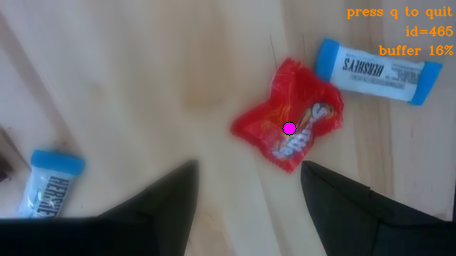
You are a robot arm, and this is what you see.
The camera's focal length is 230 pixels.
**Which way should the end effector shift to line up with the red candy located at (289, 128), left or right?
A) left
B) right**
B)

